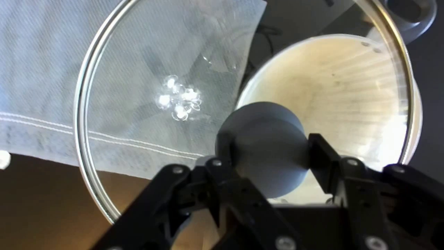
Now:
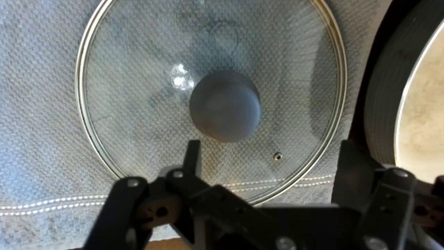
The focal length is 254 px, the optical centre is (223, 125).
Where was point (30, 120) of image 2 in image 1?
[14, 58]
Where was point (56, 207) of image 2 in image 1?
[15, 120]
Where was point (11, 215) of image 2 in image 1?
out of view
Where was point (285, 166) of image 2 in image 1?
[177, 140]
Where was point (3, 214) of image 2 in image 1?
out of view
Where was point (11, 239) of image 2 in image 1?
out of view
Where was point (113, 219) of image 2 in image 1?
on the gripper
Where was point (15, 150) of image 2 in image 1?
out of view
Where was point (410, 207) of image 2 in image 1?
on the gripper
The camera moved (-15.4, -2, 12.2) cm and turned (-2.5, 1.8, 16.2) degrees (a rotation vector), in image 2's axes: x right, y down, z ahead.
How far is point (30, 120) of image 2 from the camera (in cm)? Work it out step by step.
Match in image 1: (14, 58)
Lens distortion: small
With the camera's turn undone = (14, 58) rotated by (2.5, -1.8, -16.2) degrees = (-14, 109)
Shift in x = -14 - 30 = -44 px
Pixels from centre = -14 - 223 = -237 px
Depth = (focal length · move right - pixels from centre · move ahead) / shift = (254 · (-15.4) - (-237) · 12.2) / (-44) = (-3911.6 - (-2891.4)) / (-44) = -1020.2 / (-44) = 23.2 cm
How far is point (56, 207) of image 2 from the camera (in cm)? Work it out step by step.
Match in image 1: (15, 120)
Lens distortion: small
With the camera's turn undone = (15, 120) rotated by (2.5, -1.8, -16.2) degrees = (8, 170)
Shift in x = 8 - 56 = -48 px
Pixels from centre = 8 - 223 = -215 px
Depth = (focal length · move right - pixels from centre · move ahead) / shift = (254 · (-15.4) - (-215) · 12.2) / (-48) = (-3911.6 - (-2623)) / (-48) = -1288.6 / (-48) = 26.8 cm
